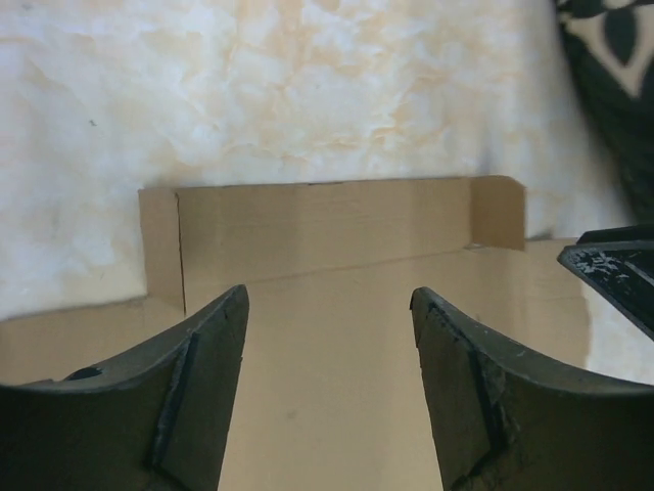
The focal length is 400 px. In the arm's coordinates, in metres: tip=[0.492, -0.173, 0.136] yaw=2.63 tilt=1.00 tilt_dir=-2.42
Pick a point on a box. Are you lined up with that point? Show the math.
Box: pixel (330, 258)
Going straight down, the gripper lands at: (253, 283)
Gap right in the image ~ 0.055 m
Gap up in the image ~ 0.016 m
Image right, in the arm's axes = (cos(yaw), sin(yaw)) = (cos(2.63), sin(2.63)) = (-0.872, 0.490)
Image up, in the arm's axes = (-sin(yaw), cos(yaw)) = (-0.490, -0.872)
Move = gap right * image right + gap up * image up = 0.055 * (-0.872, 0.490) + 0.016 * (-0.490, -0.872) = (-0.056, 0.013) m
New position = tip + move = (0.492, -0.173) + (-0.056, 0.013) = (0.436, -0.160) m
Length of the move = sqrt((-0.056)**2 + 0.013**2) = 0.057 m
Lined up (within 0.02 m)? 0.057 >= 0.02, so no
